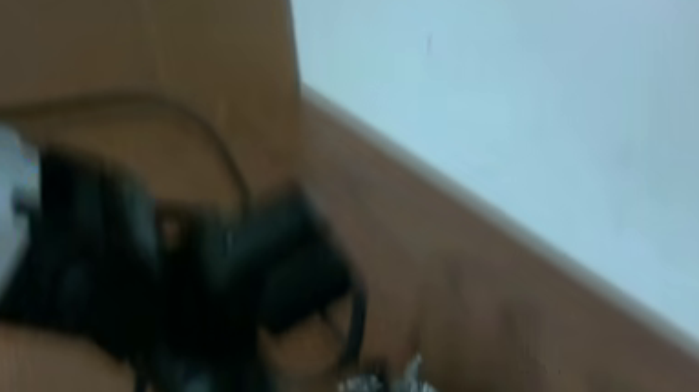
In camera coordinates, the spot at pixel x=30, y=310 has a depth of 23.2 cm.
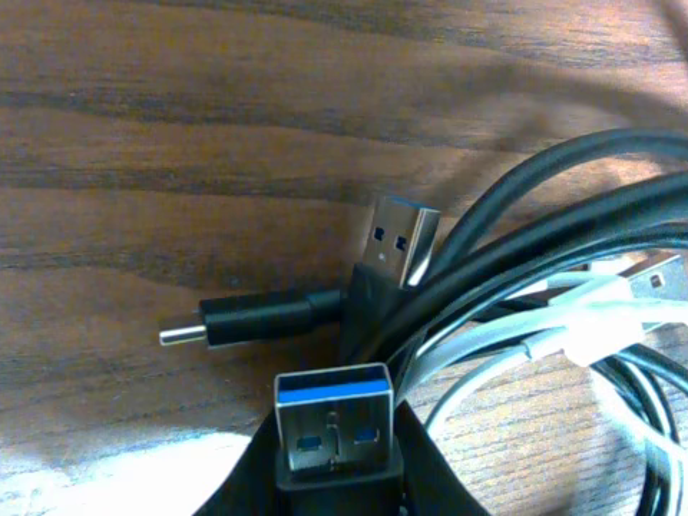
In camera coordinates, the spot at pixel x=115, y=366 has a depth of 8.4 cm.
